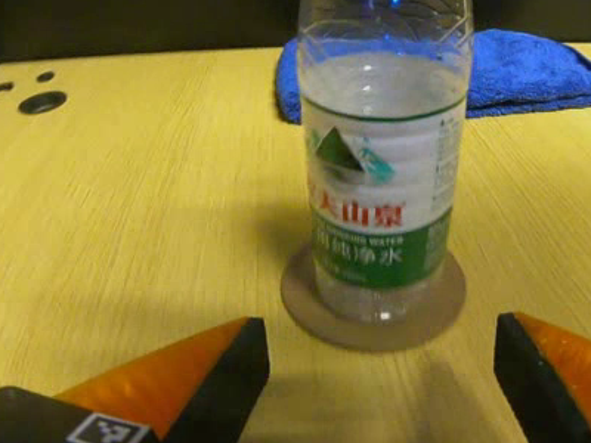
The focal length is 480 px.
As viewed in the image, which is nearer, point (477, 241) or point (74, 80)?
point (477, 241)

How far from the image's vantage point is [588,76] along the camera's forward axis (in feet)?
1.310

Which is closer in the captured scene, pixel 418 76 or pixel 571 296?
pixel 418 76

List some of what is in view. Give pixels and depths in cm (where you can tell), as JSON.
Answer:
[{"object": "desk", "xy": [58, 235], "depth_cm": 29.7}, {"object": "water bottle", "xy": [384, 81]}]

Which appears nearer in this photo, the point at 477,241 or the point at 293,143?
the point at 477,241

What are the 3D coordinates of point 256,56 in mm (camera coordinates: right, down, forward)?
(-50, -210, 520)

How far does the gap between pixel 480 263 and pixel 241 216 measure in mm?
153

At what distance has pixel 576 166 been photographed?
0.332m

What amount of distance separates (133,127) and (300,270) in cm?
24.0

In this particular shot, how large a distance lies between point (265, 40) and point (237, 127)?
0.192m

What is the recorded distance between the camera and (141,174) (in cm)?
35.5

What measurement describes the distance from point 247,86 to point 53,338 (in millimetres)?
340

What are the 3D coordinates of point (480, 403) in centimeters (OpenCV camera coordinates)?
(7.6, 9.9, 19.2)

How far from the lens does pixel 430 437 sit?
0.599 feet

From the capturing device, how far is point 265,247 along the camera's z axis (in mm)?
291

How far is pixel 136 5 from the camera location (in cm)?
48.3

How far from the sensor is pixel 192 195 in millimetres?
335

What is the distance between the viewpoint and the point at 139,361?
130 mm
